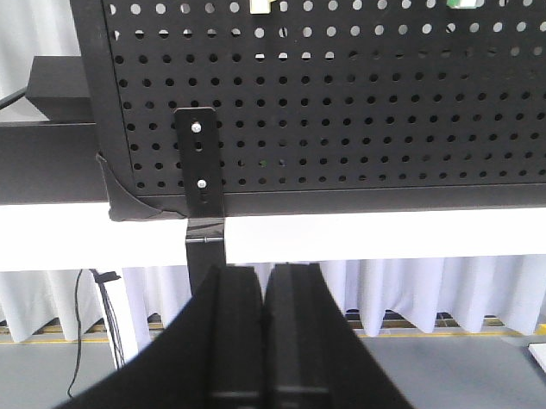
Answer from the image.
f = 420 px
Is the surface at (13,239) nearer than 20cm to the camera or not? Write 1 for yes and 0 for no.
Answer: 0
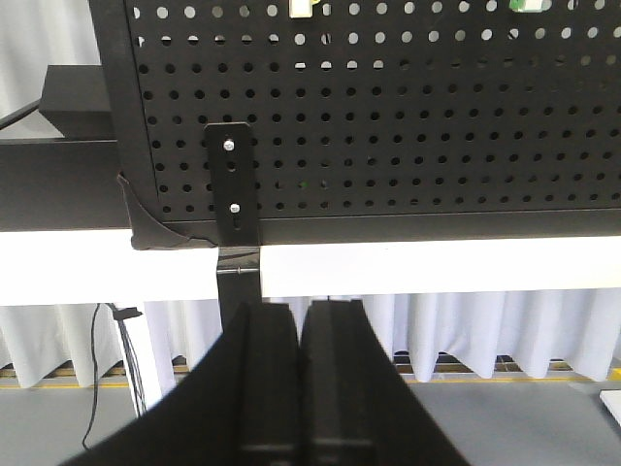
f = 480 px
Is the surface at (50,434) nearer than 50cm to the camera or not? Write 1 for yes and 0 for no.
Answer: 0
